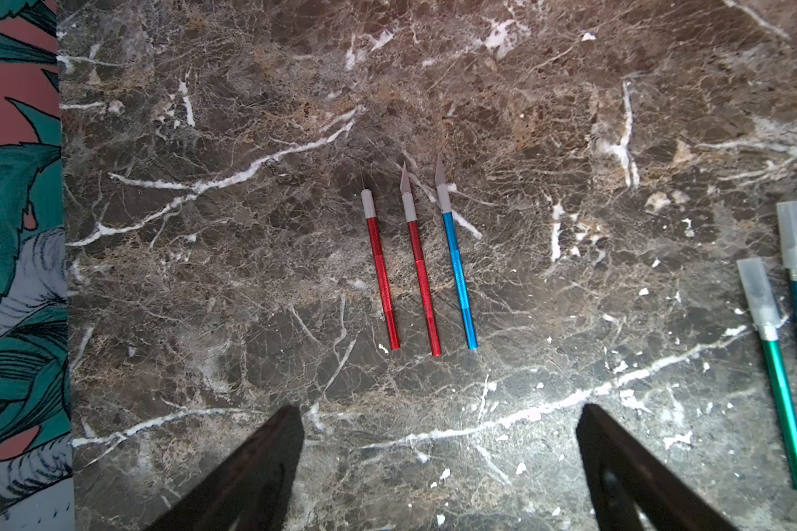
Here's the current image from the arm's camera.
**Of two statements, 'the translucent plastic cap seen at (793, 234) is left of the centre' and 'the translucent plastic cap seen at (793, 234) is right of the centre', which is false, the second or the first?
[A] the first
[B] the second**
A

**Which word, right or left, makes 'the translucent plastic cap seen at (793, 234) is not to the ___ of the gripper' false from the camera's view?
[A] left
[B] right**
B

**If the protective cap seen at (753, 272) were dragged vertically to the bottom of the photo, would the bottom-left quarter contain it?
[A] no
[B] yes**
A

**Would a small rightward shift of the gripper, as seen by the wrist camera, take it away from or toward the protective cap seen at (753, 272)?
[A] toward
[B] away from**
A

